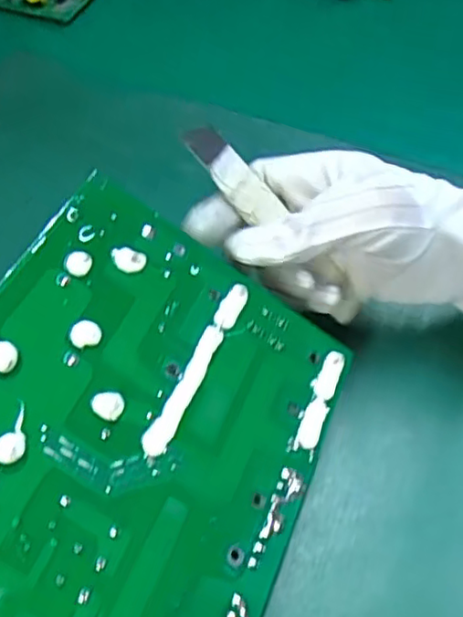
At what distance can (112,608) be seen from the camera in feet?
0.669

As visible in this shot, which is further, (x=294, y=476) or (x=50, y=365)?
(x=294, y=476)

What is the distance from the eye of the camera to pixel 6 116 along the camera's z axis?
46.7 centimetres

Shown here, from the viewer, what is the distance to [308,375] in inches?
10.69

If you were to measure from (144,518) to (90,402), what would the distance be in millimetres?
43

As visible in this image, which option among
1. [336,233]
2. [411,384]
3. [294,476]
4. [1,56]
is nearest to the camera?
[294,476]

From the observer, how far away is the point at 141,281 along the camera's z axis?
25.2 centimetres

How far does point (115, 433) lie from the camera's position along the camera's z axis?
8.86 inches

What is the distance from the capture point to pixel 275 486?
24.6 cm

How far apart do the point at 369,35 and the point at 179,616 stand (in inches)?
23.05

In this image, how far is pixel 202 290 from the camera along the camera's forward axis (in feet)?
0.863

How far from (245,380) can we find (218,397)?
0.048 feet

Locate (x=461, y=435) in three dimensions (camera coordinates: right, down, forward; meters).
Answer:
(0.118, 0.065, 0.335)

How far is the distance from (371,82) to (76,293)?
587 mm

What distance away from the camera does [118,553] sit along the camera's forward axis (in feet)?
0.693

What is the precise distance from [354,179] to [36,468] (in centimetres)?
18.4

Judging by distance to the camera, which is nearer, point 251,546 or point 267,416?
point 251,546

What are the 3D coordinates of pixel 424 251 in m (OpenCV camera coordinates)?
(0.088, -0.026, 0.293)

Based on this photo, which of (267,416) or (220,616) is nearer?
(220,616)

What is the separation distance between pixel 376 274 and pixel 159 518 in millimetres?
162

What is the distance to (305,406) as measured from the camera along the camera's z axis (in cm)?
26.5

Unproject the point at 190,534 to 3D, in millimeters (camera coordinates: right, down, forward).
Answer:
(-14, 77, 225)

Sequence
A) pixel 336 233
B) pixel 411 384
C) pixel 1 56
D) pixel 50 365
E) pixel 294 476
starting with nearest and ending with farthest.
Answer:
pixel 50 365, pixel 294 476, pixel 336 233, pixel 411 384, pixel 1 56
